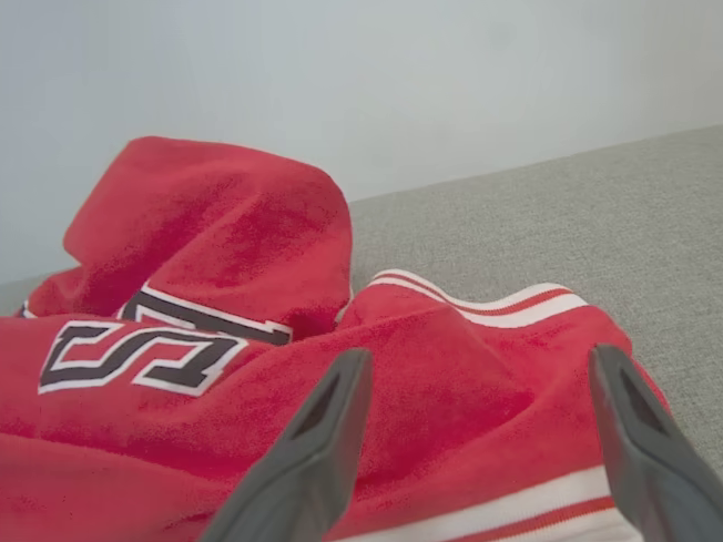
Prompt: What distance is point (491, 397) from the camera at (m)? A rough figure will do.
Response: 0.16

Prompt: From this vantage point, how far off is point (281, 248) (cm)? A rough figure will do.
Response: 22

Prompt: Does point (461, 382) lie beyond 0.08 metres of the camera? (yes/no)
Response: Yes

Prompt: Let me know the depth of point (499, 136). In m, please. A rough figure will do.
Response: 0.58

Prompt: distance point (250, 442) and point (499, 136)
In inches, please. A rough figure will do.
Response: 19

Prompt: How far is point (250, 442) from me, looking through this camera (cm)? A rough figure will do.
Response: 17

